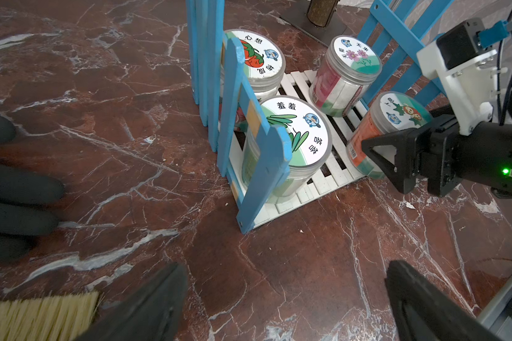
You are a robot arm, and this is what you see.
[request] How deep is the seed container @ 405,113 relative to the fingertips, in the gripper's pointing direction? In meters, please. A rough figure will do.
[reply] about 0.20 meters
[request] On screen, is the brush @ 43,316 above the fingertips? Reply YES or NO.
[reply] NO
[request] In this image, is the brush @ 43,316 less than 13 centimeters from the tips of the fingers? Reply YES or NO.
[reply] NO
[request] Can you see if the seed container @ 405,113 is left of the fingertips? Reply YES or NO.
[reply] NO
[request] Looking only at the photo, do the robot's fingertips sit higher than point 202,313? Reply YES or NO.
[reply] YES
